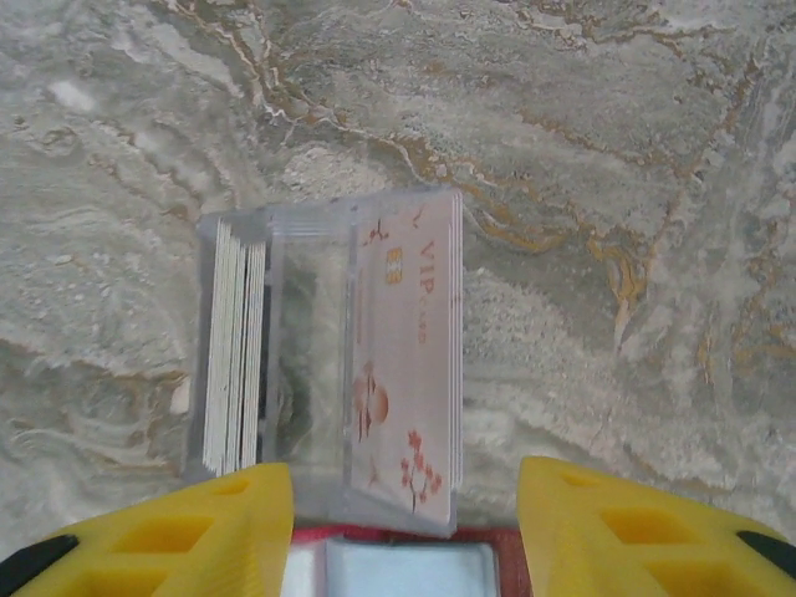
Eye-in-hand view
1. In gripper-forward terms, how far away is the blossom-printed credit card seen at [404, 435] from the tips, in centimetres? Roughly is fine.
5 cm
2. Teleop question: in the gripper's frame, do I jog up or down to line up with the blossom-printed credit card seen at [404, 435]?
down
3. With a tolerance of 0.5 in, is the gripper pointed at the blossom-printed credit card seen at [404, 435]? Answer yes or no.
no
